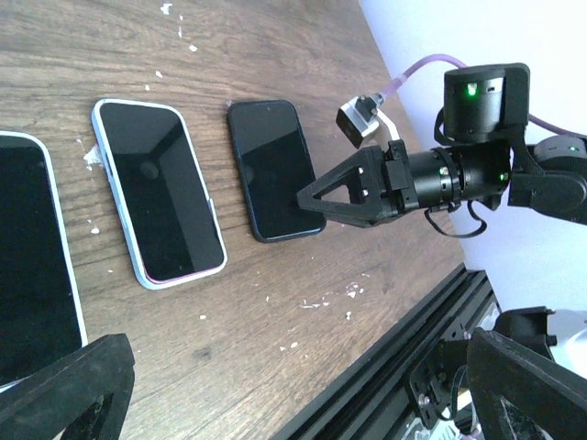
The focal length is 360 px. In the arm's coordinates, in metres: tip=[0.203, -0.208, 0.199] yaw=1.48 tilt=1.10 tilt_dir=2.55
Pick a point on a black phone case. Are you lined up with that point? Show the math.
Black phone case: at (258, 236)
Where the gripper would land if lowered straight down: (92, 382)
Offset right in the picture ≈ 0.115 m
Offset up in the picture ≈ 0.132 m
Picture right, in the arm's axes = (cos(yaw), sin(yaw)) = (cos(1.48), sin(1.48)) = (0.091, 0.996)
Picture up, in the arm's axes = (-sin(yaw), cos(yaw)) = (-0.996, 0.091)
Move = offset right × picture right + offset up × picture up = 0.115 × (0.091, 0.996) + 0.132 × (-0.996, 0.091) = (-0.121, 0.127) m
Goal = tip + move = (0.203, -0.208) + (-0.121, 0.127) = (0.082, -0.081) m
Length of the move = √((-0.121)² + 0.127²) = 0.175 m
Lined up (within 0.02 m)? 0.175 ≥ 0.02, so no
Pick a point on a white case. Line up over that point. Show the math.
White case: at (98, 127)
Where the gripper would land if lowered straight down: (92, 382)
Offset right in the picture ≈ -0.039 m
Offset up in the picture ≈ 0.171 m
Picture right, in the arm's axes = (cos(yaw), sin(yaw)) = (cos(1.48), sin(1.48)) = (0.091, 0.996)
Picture up, in the arm's axes = (-sin(yaw), cos(yaw)) = (-0.996, 0.091)
Move = offset right × picture right + offset up × picture up = -0.039 × (0.091, 0.996) + 0.171 × (-0.996, 0.091) = (-0.174, -0.023) m
Goal = tip + move = (0.203, -0.208) + (-0.174, -0.023) = (0.029, -0.231) m
Length of the move = √((-0.174)² + (-0.023)²) = 0.176 m
Lined up to begin with (within 0.02 m)? 0.176 ≥ 0.02, so no
